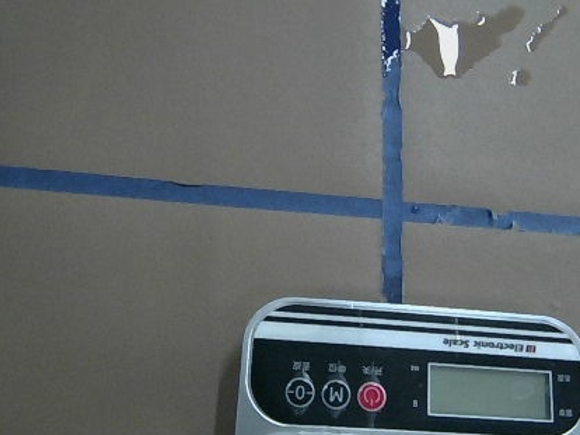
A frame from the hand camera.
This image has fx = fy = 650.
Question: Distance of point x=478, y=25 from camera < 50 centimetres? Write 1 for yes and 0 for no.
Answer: 1

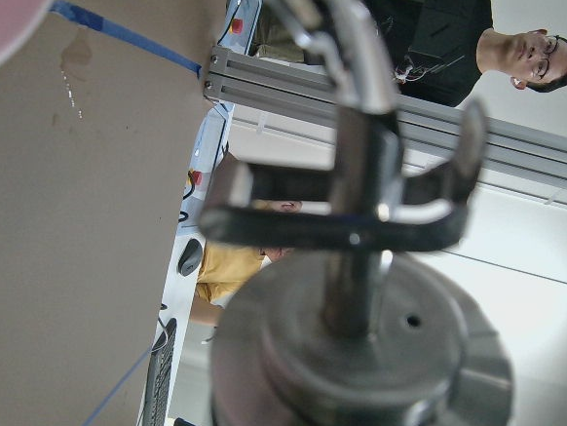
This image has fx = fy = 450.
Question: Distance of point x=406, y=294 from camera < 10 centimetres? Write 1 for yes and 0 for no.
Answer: 0

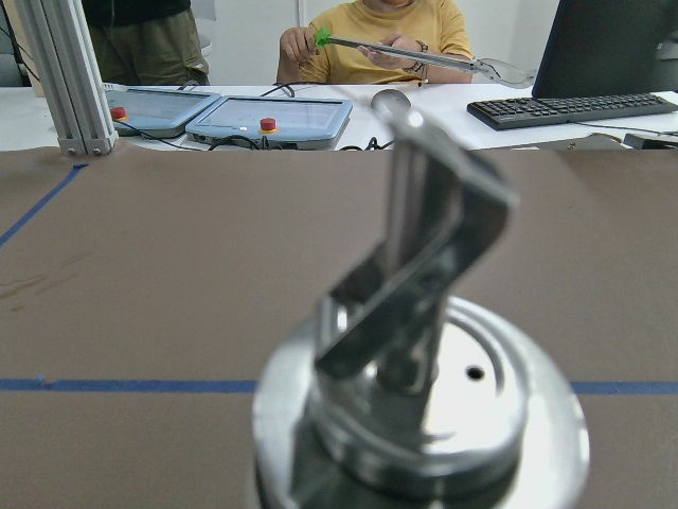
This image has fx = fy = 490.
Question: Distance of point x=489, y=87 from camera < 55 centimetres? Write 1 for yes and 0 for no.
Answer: 0

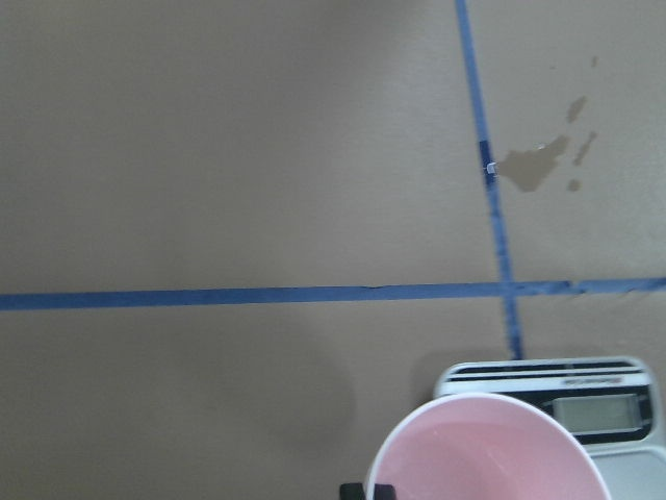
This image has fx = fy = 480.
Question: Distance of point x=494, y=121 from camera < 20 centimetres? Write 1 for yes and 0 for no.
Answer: 0

